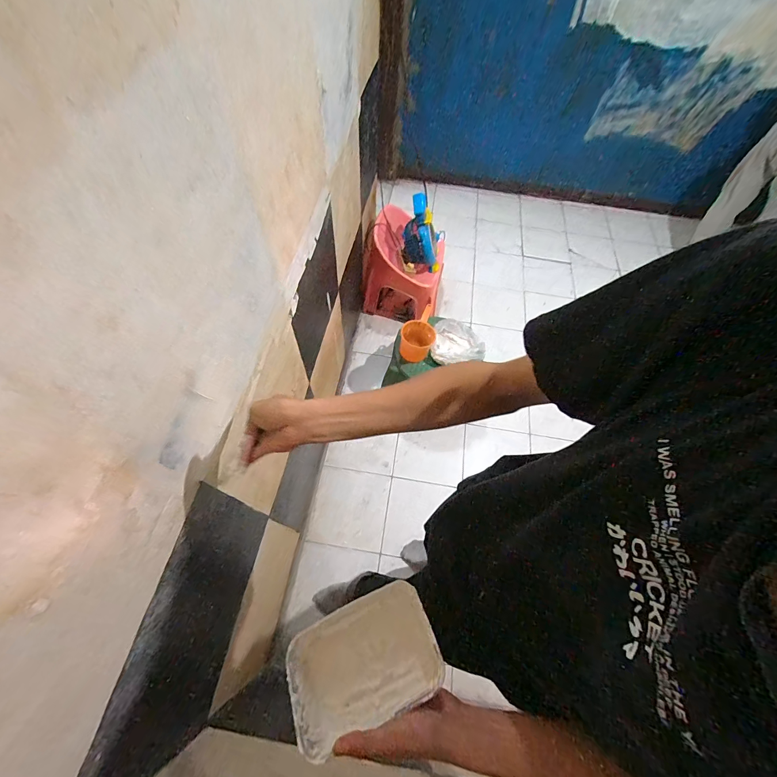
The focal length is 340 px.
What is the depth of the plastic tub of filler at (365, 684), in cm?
39.9
